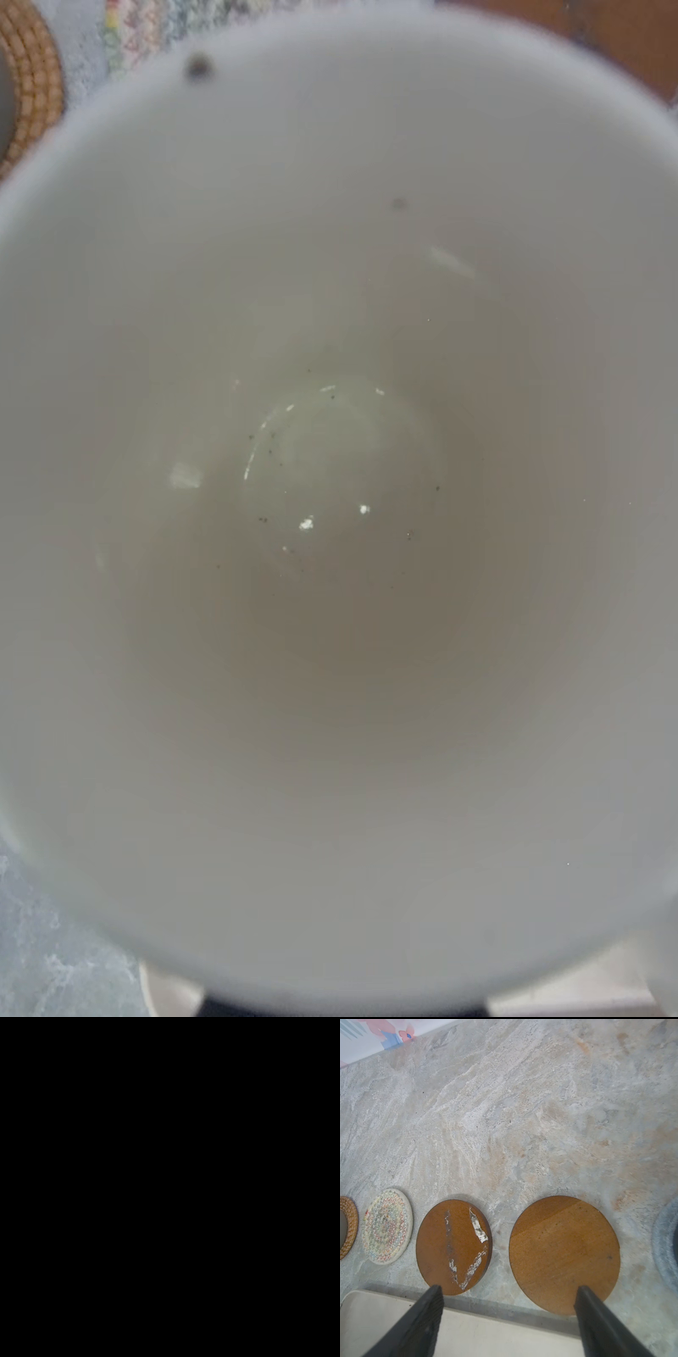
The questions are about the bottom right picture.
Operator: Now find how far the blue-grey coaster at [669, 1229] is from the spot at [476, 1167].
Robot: Roughly 21.7 cm.
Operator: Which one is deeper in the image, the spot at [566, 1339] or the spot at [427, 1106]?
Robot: The spot at [427, 1106].
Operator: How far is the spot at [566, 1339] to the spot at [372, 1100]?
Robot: Roughly 47.7 cm.
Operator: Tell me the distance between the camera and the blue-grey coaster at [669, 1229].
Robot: Roughly 17.0 cm.
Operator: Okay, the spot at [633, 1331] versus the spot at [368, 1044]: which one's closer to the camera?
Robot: The spot at [633, 1331].
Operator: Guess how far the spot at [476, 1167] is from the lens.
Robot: Roughly 25.9 cm.
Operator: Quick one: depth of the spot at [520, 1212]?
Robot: Roughly 22.6 cm.
